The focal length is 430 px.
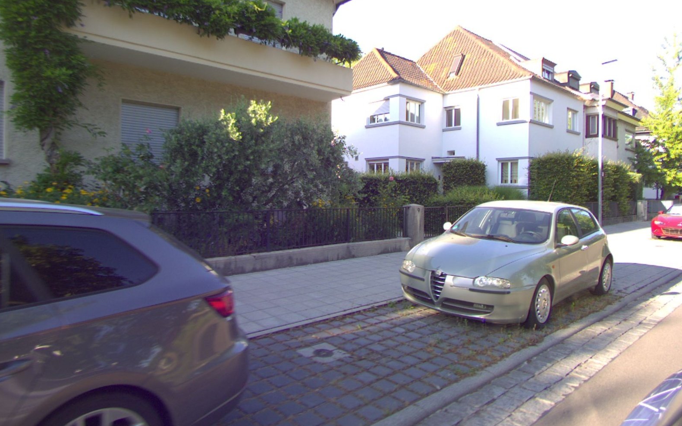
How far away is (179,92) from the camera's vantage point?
925 centimetres

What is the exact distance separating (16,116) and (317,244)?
5.64 m

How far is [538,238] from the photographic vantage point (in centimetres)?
564

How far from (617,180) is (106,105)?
23.6 metres

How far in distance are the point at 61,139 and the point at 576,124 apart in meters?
27.2

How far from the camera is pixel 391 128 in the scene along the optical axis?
2243 cm

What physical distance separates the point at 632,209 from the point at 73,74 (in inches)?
1040

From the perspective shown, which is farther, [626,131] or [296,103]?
[626,131]

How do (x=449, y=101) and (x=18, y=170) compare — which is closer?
(x=18, y=170)

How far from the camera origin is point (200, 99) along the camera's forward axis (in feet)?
31.6

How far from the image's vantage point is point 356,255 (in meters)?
9.19

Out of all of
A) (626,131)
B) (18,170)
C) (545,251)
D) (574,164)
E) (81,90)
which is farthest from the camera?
(626,131)

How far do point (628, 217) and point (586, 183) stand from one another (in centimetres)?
668

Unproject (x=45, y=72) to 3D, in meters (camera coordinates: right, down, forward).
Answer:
(-4.65, -2.12, 6.32)

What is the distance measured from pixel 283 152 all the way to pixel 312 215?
1.45 metres

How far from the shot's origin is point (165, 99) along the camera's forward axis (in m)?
9.02

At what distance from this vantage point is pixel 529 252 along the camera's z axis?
516 cm

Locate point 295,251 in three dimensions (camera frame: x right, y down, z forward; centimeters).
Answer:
(-86, 69, 801)

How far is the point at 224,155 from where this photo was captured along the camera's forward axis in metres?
7.48

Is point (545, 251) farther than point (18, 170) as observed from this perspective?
No

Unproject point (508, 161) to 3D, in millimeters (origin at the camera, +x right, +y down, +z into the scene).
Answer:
(8667, -2584, 22915)

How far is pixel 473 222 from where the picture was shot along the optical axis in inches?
249

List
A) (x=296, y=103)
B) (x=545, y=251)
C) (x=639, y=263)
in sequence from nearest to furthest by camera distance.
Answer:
(x=545, y=251) < (x=639, y=263) < (x=296, y=103)
